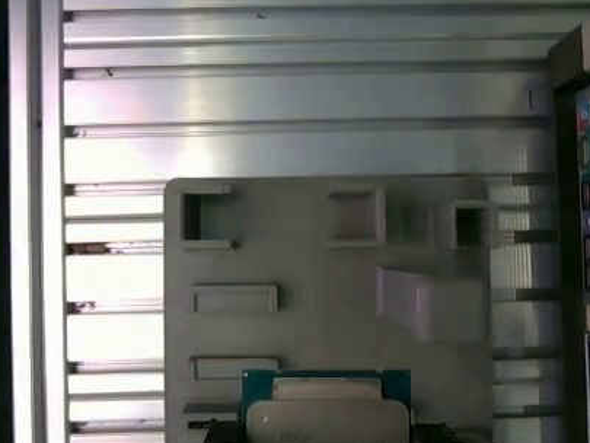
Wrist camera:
the spot at 239,91 depth (cm): 39
farther-by the grey tray at 309,292 vs the tall grey moulded plastic post at 434,300 (cm): 14
the spot at 142,219 observed depth (cm): 39
measured depth of the spot at 528,32 (cm): 40
camera-to-spot at 9,411 distance (cm): 116
the spot at 429,244 distance to camera (cm): 39
the spot at 245,198 z distance from camera (cm): 38
